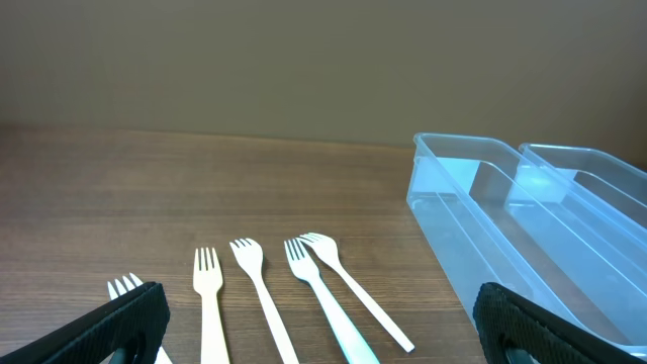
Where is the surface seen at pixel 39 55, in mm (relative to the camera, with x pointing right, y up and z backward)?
(-457, 206, -521)

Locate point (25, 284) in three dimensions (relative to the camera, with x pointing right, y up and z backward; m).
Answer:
(-0.263, -0.089, -0.286)

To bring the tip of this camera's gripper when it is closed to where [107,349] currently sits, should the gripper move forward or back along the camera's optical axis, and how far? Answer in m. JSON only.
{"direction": "back", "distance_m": 0.025}

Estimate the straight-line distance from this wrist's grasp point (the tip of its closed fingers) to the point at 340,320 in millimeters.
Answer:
209

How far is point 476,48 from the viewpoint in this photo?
1.861 feet

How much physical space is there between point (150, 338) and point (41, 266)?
0.312 meters

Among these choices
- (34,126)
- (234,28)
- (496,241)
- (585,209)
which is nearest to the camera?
(496,241)

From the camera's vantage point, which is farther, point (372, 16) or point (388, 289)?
point (372, 16)

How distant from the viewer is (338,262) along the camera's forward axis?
0.347 meters

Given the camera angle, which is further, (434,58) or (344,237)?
(434,58)

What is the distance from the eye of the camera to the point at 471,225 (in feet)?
0.999

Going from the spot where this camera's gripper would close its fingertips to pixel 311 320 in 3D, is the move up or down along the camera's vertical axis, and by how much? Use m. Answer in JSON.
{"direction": "down", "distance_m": 0.087}

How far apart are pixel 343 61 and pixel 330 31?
52mm

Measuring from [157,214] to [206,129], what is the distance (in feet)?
0.849

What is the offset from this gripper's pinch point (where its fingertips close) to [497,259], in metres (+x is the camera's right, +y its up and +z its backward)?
(0.141, -0.028, -0.169)

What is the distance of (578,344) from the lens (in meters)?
0.060

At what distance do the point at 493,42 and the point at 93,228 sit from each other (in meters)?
0.656

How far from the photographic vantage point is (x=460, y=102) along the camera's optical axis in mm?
618

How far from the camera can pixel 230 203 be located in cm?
42.6

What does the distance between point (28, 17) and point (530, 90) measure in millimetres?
850

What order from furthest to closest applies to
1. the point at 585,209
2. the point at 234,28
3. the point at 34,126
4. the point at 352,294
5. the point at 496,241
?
the point at 34,126 → the point at 234,28 → the point at 585,209 → the point at 352,294 → the point at 496,241

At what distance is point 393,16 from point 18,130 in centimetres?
64.8

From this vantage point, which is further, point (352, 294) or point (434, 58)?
point (434, 58)

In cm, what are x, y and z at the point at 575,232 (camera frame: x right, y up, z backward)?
(28.5, -5.5, -36.8)

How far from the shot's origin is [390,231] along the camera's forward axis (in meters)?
0.413

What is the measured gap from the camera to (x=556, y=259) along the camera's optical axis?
15.46 inches

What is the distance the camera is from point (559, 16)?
55.0 cm
